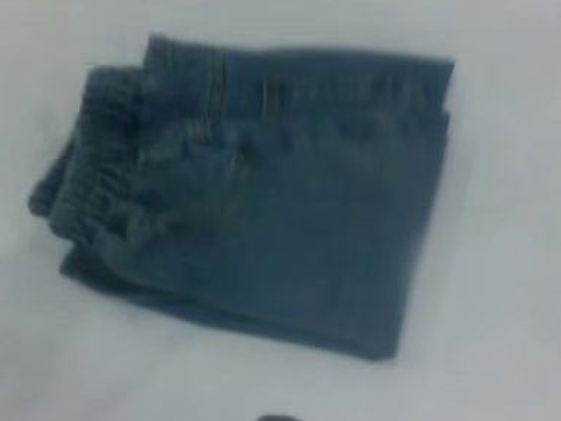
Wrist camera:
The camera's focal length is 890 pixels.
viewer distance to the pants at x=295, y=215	629 millimetres
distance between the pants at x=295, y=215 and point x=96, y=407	194 millimetres
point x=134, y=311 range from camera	646 millimetres
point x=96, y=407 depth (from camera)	618 millimetres
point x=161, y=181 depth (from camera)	651 millimetres
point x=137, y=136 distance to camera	675 millimetres
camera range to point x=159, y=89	683 millimetres
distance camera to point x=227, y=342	628 millimetres
